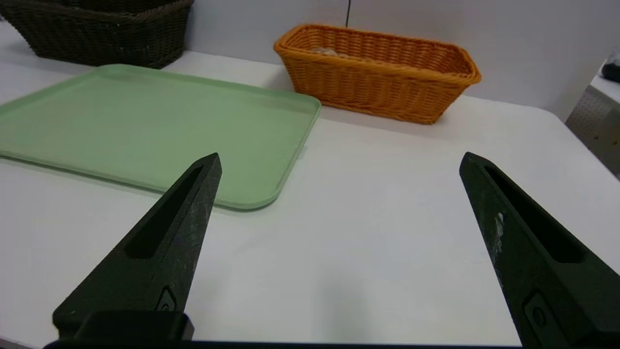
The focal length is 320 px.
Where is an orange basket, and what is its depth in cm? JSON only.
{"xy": [387, 84], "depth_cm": 43.7}
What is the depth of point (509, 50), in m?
0.543
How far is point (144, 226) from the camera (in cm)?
8.0
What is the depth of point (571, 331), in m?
0.063
